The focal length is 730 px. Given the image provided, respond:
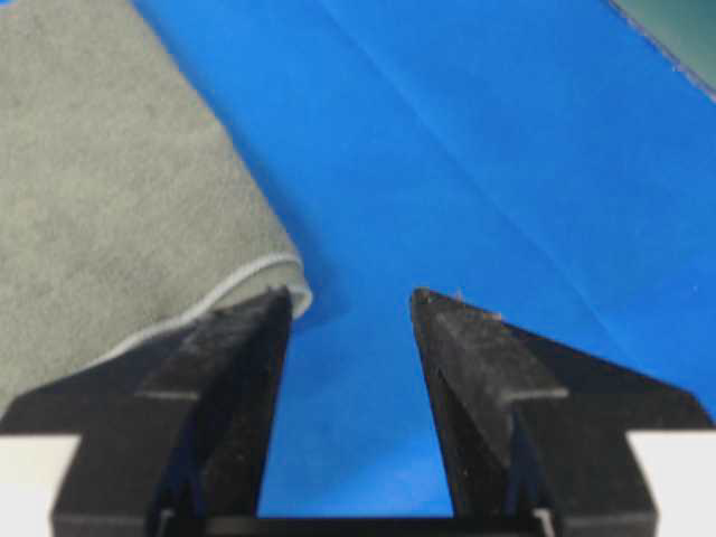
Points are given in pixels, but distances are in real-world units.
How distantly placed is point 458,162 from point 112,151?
18.3 cm

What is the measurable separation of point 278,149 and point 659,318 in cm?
21.2

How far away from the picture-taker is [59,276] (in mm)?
350

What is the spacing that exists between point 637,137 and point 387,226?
5.83 inches

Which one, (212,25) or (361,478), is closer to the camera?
(361,478)

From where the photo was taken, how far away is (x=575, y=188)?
1.243 ft

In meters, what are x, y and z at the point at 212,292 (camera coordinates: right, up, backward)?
(-0.064, -0.006, -0.328)

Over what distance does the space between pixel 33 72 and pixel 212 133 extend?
0.114m

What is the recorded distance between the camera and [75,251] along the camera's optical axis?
0.357 m

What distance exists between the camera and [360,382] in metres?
0.330

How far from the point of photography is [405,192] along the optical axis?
1.247ft

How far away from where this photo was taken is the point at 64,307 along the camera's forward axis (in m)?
0.341

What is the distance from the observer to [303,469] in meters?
0.311

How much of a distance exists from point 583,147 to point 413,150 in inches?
3.60

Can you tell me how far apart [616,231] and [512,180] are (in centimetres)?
5.8

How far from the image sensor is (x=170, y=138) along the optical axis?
38.0 cm

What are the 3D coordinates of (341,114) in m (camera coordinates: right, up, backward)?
(-0.007, 0.092, -0.406)

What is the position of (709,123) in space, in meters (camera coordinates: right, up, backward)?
(0.195, 0.085, -0.397)

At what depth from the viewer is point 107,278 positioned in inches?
13.69

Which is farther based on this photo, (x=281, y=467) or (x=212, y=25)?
(x=212, y=25)
